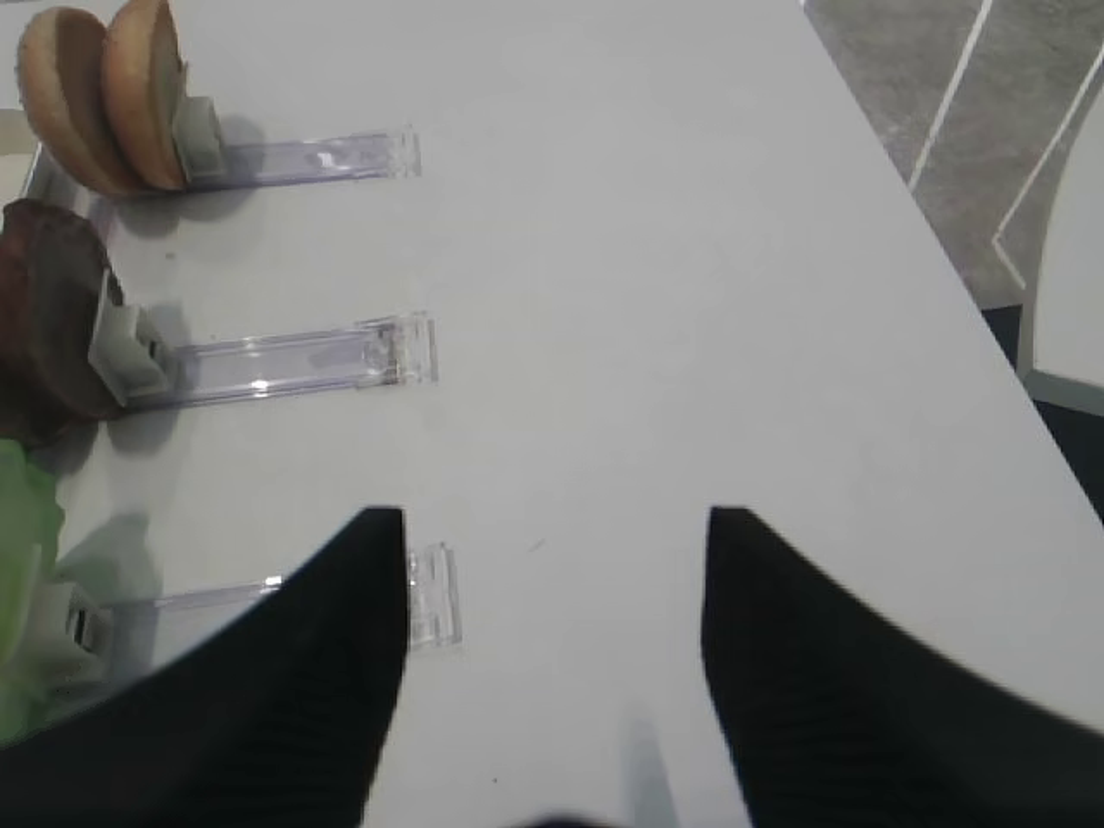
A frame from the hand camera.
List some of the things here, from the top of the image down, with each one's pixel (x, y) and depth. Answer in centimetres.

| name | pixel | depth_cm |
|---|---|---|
| clear plastic strip | [382, 154] | 49.1 |
| clear plastic strip | [390, 351] | 40.7 |
| clear plastic strip | [147, 635] | 32.6 |

